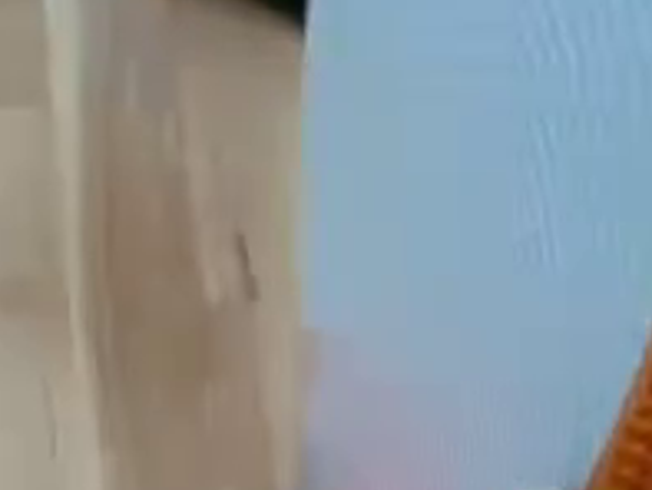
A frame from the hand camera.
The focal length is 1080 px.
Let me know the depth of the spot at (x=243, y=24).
Approx. 17.0 inches.
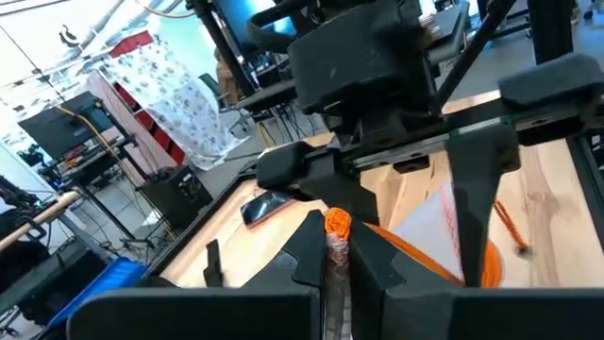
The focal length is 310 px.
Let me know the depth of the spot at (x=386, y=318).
Approx. 2.3 inches.
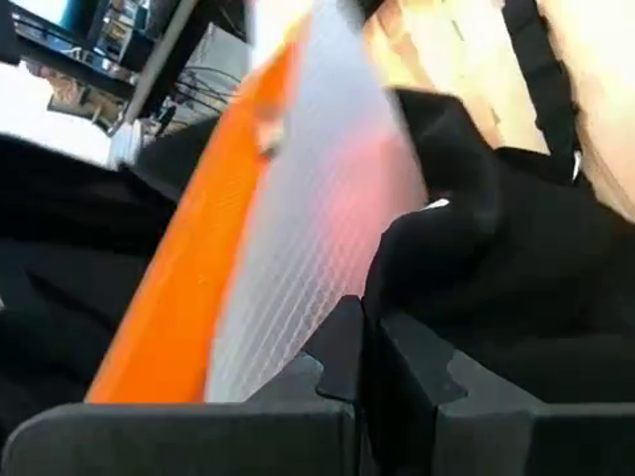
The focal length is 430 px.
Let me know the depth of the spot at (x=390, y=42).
Approx. 21.4 inches.
